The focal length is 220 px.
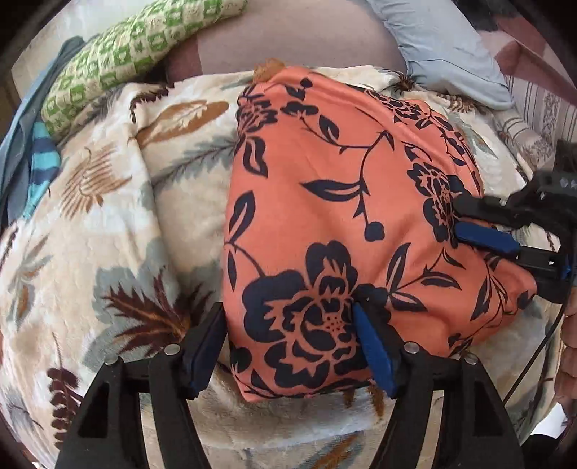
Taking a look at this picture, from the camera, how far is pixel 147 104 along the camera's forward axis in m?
0.262

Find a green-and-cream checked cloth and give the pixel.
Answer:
(119, 68)

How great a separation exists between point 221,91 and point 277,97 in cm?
22.4

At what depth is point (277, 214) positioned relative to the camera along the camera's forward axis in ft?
0.343

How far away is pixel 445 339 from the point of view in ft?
0.315

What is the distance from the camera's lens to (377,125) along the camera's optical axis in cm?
14.1

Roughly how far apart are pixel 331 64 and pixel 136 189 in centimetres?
44.5

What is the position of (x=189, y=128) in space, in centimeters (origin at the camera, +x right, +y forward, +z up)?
(-12.7, 23.5, 15.5)

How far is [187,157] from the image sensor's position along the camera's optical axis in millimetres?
208

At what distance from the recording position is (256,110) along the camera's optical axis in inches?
5.70

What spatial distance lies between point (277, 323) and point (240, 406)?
63 mm

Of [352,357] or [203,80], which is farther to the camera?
[203,80]

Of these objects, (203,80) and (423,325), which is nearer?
(423,325)

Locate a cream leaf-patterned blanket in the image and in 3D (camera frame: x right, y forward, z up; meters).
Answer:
(109, 234), at (-0.173, 0.163, 0.013)

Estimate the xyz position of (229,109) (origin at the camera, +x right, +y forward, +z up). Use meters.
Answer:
(-0.079, 0.253, 0.190)

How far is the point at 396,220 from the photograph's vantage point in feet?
0.363

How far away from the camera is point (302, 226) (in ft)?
0.337

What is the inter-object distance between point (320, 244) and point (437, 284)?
73 mm

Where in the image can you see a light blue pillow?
(446, 47)

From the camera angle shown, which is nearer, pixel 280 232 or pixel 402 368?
pixel 402 368
